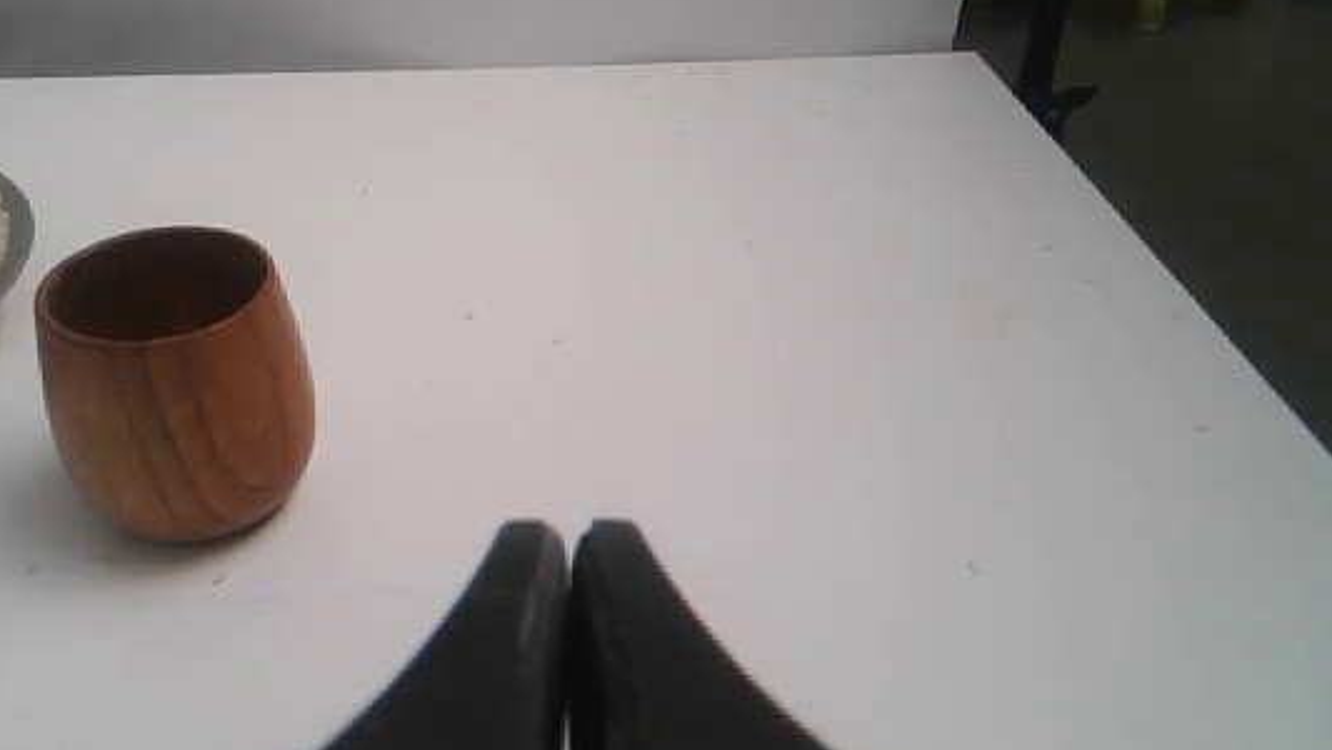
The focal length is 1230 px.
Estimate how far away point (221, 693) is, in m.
0.330
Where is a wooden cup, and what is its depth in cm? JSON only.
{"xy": [178, 386], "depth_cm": 33.5}
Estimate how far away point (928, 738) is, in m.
0.318
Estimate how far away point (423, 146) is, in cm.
61.4
